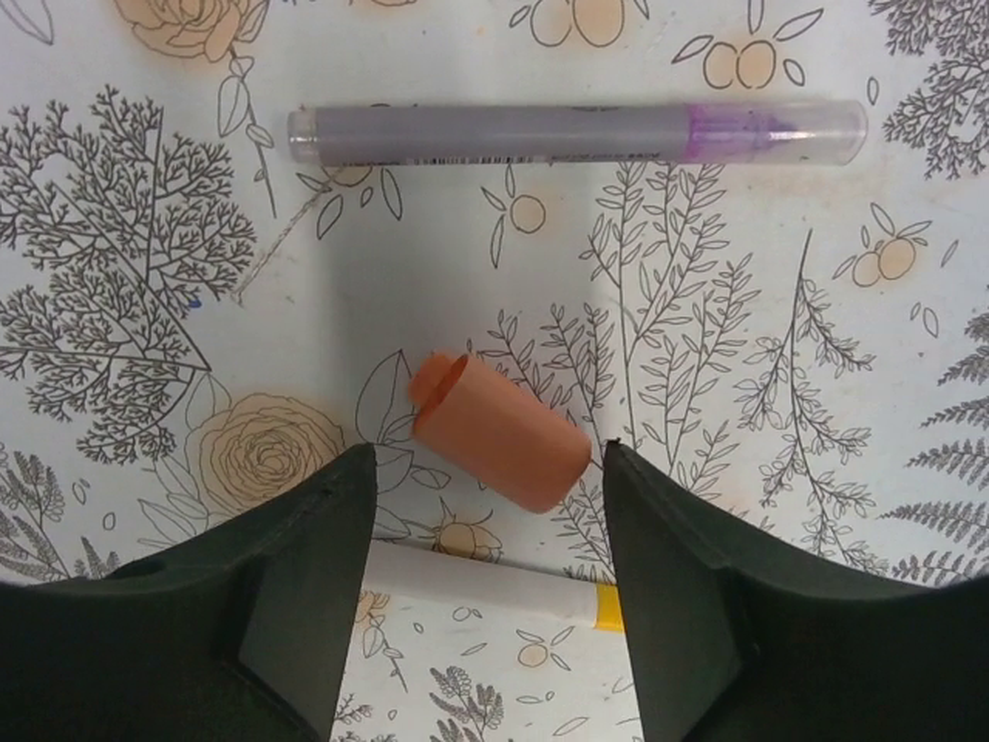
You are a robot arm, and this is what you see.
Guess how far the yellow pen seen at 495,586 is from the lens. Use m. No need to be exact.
Depth: 0.17 m.
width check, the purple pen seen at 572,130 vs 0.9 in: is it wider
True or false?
False.
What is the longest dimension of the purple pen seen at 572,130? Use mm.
Roughly 129 mm at its longest.
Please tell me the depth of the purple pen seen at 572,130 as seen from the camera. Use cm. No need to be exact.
Close to 13 cm.
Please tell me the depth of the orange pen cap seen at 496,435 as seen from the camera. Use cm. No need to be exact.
14 cm, roughly.
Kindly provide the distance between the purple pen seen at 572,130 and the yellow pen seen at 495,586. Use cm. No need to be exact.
Straight line: 12 cm.
